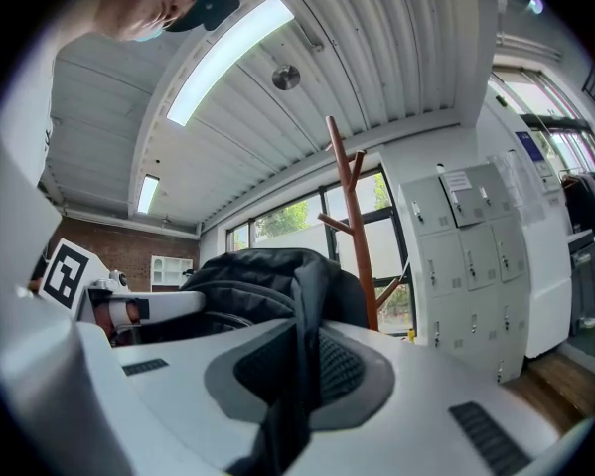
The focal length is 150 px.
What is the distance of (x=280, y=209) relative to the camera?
2743 mm

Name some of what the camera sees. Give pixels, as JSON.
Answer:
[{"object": "backpack", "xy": [256, 277]}]

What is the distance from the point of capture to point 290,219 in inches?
101.99

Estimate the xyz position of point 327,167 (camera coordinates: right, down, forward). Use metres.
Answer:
(0.412, -1.000, 1.983)

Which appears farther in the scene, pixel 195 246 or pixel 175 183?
pixel 195 246

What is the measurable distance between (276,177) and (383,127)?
5.649 feet

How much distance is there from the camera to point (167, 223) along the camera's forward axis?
10.526ft

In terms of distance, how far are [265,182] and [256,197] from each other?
12.34 inches

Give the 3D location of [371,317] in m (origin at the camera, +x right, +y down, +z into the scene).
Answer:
(0.163, 0.176, 0.283)

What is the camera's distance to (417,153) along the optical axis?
1353 millimetres

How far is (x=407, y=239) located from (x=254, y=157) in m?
2.21

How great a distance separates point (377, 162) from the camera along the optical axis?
178.7cm

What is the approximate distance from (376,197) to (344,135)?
952 millimetres

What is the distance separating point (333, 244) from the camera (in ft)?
6.70

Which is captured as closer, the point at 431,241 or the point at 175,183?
the point at 431,241

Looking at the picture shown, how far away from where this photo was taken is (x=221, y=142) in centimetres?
166.3

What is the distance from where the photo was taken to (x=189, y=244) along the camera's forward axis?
11.904ft

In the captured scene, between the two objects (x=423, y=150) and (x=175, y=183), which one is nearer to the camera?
(x=423, y=150)
